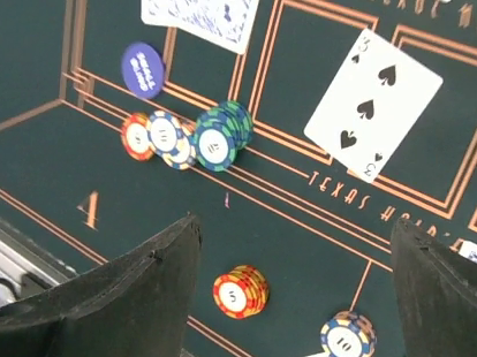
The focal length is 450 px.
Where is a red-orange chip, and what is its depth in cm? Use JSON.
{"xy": [134, 135], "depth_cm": 40.7}
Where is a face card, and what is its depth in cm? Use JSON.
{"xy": [380, 91], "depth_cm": 30.6}
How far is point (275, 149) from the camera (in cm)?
35.5
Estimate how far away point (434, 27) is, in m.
0.281
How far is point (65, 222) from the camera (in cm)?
50.2
